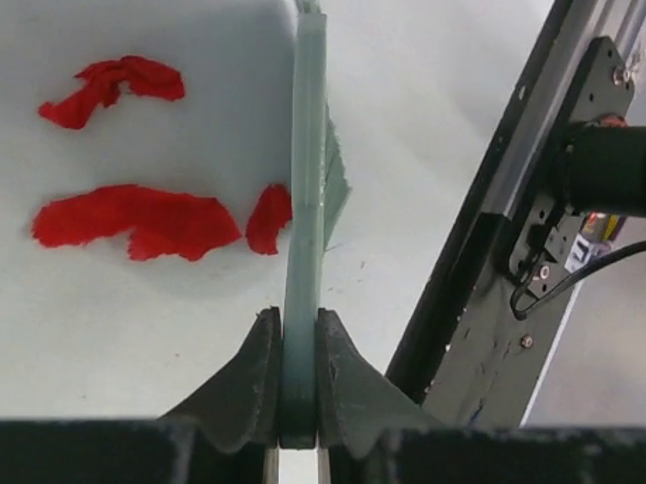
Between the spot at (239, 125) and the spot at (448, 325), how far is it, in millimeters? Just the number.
195
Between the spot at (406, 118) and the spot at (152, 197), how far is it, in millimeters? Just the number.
155
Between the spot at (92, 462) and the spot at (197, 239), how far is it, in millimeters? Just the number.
213
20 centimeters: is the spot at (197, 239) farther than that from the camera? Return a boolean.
True
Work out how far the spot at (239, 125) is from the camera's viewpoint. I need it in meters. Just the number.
0.247
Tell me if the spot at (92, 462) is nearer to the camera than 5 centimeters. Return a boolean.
True
